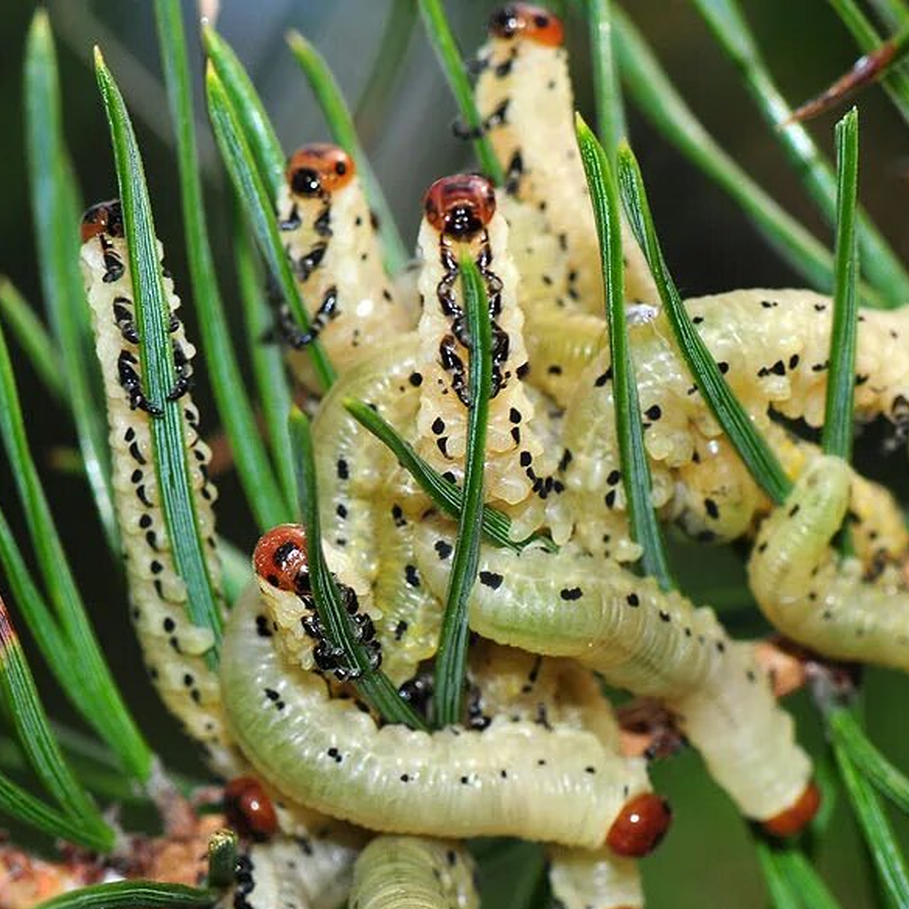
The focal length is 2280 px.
Give me a length estimate for the larva curled around needle near [140, 490]. No need to be exact.
2cm.
